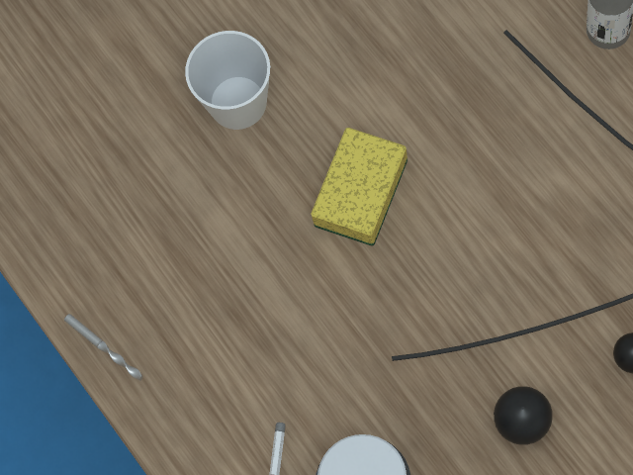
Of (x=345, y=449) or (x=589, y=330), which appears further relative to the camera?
(x=589, y=330)

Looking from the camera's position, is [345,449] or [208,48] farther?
[208,48]

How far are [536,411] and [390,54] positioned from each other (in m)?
0.427

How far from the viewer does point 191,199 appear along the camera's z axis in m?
2.290

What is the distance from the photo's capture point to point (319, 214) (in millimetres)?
2234

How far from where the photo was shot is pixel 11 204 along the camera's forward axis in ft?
7.566

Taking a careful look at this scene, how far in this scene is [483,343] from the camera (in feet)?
7.244

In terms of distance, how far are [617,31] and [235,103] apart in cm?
39.9

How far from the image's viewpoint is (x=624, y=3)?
87.10 inches

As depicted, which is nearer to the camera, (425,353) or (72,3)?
(425,353)

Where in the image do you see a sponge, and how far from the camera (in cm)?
(359, 186), 224.0 cm

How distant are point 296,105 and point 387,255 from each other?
0.192 m

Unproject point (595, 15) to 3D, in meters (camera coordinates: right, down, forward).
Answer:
(0.281, -0.223, 2.242)

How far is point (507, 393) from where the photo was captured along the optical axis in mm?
2147

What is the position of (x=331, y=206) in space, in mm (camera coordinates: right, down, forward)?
(15, -31, 2236)

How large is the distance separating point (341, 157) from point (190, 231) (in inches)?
6.81

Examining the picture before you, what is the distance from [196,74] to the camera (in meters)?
2.270

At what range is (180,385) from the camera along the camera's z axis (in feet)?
7.301
